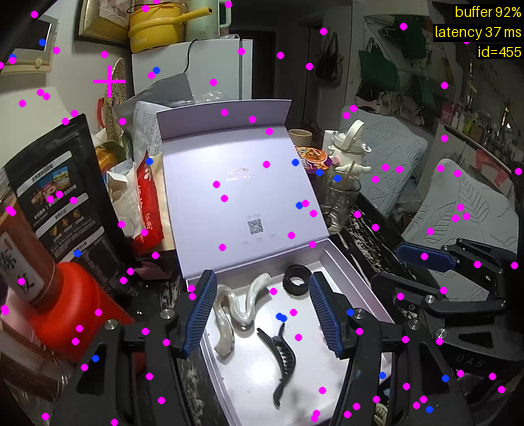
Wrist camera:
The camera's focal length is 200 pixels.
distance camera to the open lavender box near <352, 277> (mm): 262
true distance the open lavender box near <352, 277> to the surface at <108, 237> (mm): 339
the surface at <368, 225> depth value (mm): 415
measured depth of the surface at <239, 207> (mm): 278
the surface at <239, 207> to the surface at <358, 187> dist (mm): 224
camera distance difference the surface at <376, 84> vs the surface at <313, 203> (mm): 922
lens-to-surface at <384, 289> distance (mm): 117
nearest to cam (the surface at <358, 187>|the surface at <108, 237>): surface at <108, 237>
